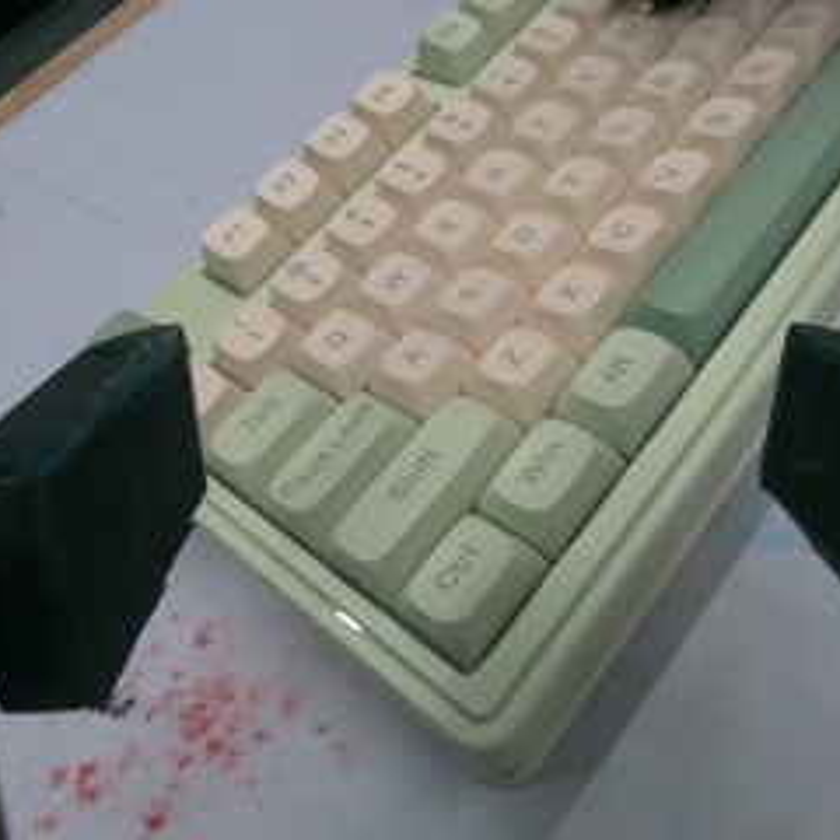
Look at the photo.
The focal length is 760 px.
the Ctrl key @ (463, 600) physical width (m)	0.017
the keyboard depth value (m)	0.158
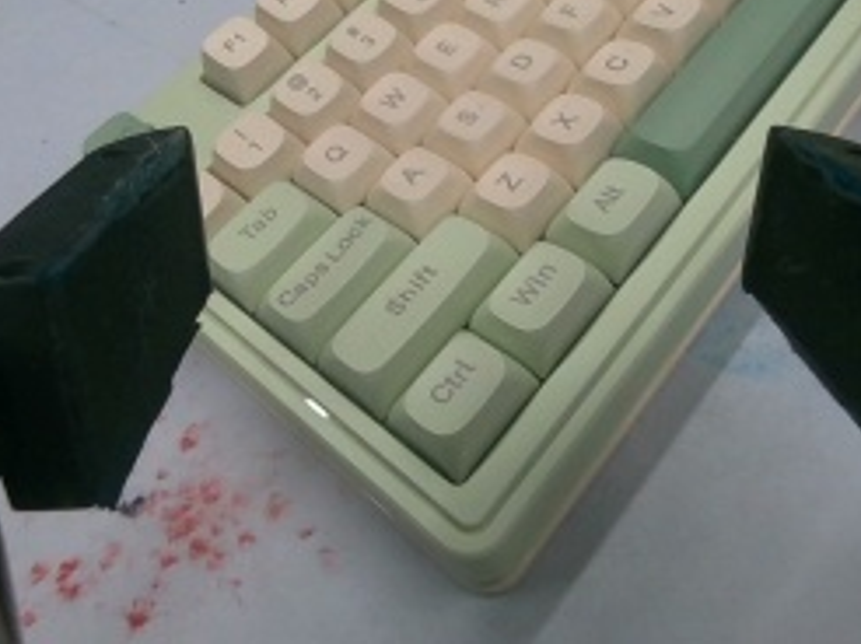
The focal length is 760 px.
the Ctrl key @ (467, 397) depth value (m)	0.129
